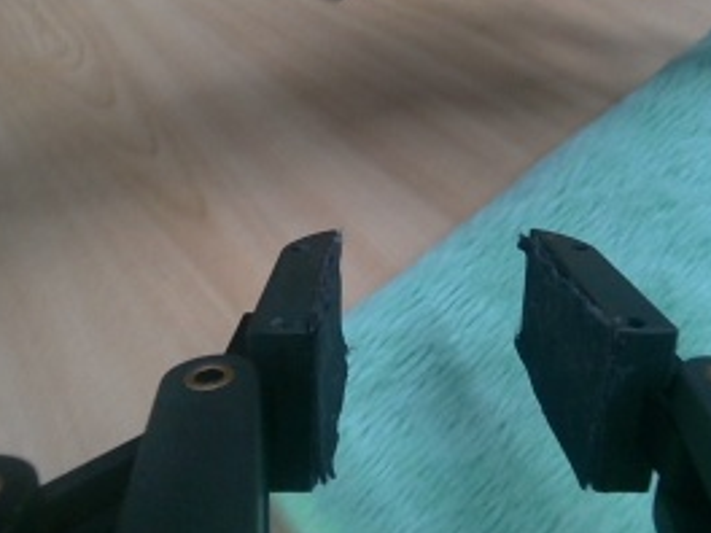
Depth to point [30, 364], please.
17.1 cm

Range to point [378, 318]?
16.2 cm

How much distance separates the camera from point [222, 421]?
6.1 cm

Is point [125, 292] further back in the scene than point [316, 240]?
yes

I need to know: is point [418, 232] over 30 cm from the camera?
no

